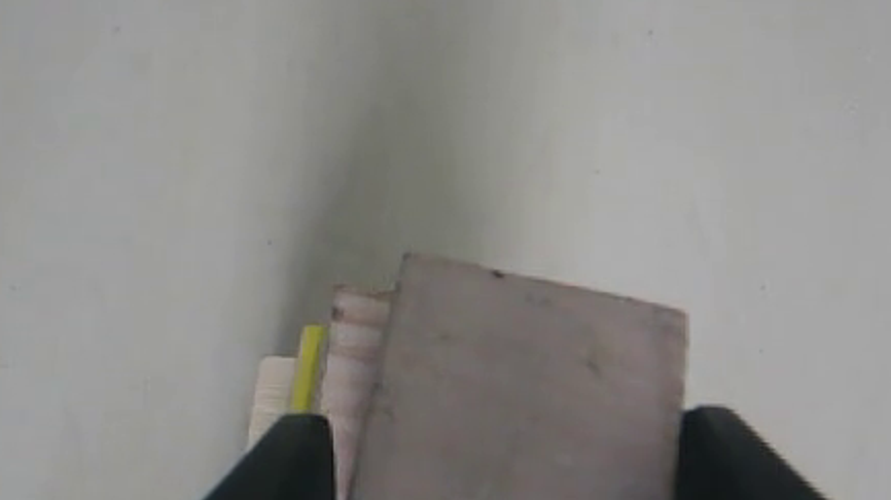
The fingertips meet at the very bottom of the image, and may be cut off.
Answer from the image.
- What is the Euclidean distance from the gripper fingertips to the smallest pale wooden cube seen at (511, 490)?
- 1.1 cm
